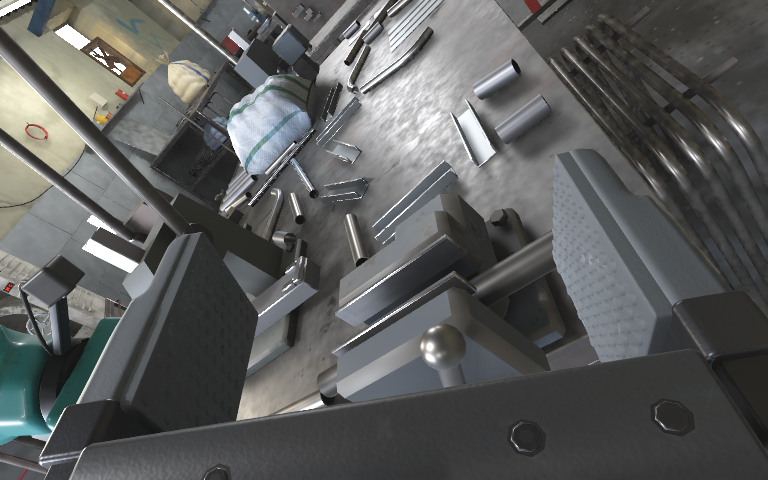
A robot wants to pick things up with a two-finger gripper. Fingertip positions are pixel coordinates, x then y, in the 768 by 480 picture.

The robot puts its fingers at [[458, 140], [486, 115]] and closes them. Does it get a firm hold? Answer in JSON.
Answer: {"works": true}

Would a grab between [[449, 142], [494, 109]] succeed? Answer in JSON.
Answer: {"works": true}

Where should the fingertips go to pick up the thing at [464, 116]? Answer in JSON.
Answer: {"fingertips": [[459, 146], [490, 120]]}

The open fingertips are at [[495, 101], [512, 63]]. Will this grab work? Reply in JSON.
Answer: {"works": true}

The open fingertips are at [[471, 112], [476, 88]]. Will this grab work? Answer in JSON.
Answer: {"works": false, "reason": "slips"}

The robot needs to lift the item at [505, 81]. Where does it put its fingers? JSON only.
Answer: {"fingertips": [[473, 100], [528, 68]]}

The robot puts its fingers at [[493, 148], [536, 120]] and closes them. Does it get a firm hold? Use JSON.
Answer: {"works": false, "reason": "finger_hits_object"}

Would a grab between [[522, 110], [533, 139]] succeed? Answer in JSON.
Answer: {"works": true}

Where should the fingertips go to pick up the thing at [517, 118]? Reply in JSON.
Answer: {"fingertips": [[498, 144], [556, 102]]}

